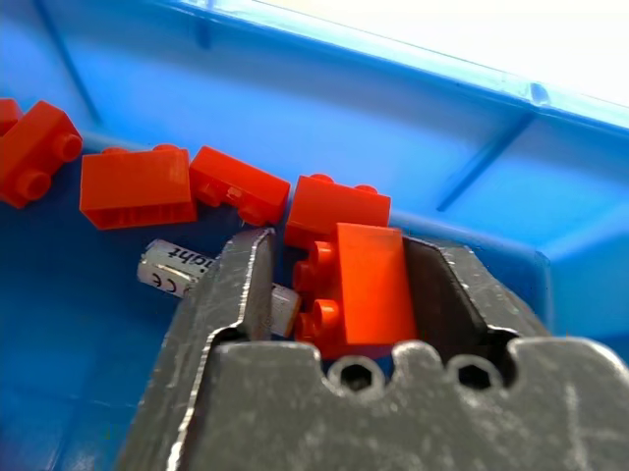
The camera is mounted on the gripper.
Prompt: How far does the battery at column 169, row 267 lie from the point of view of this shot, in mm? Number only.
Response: 112

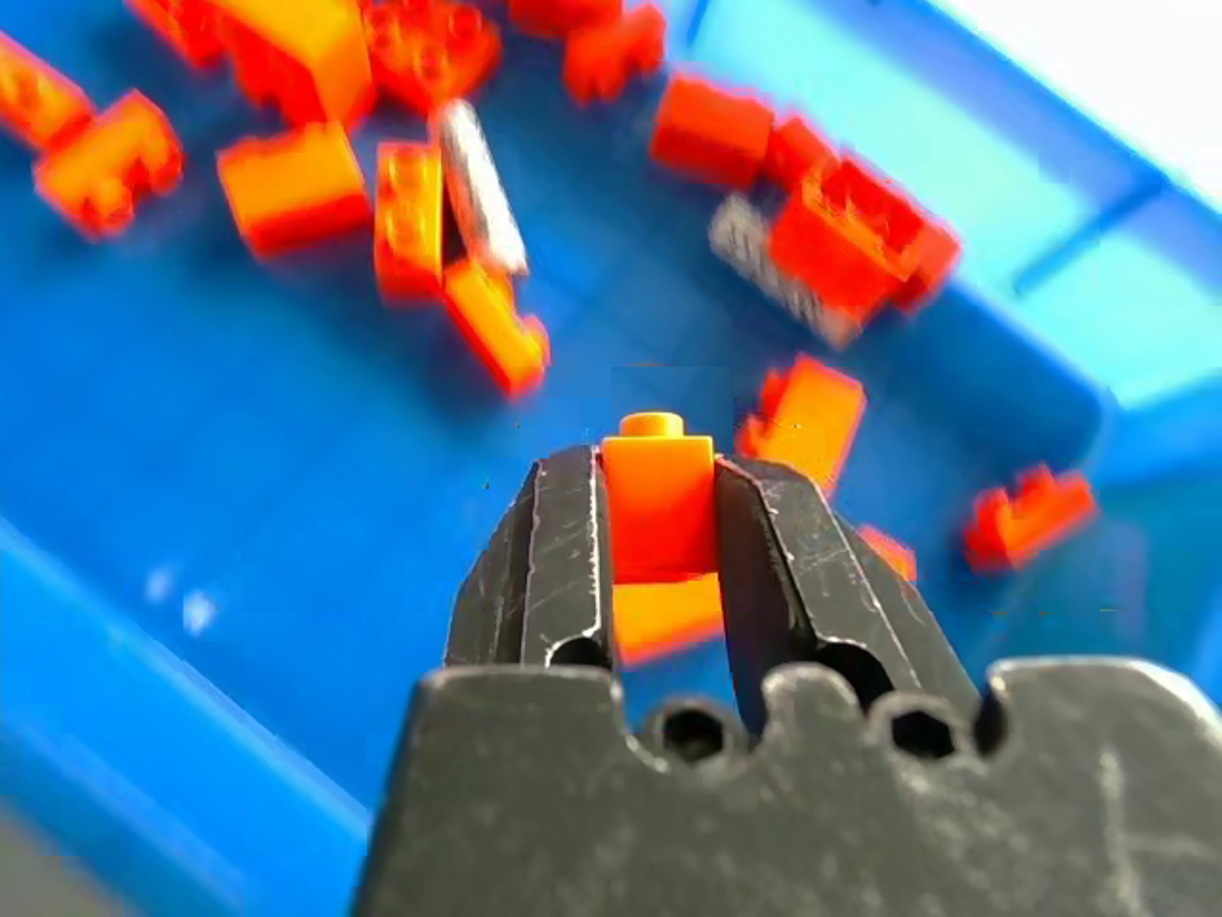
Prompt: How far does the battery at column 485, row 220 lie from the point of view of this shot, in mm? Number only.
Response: 190

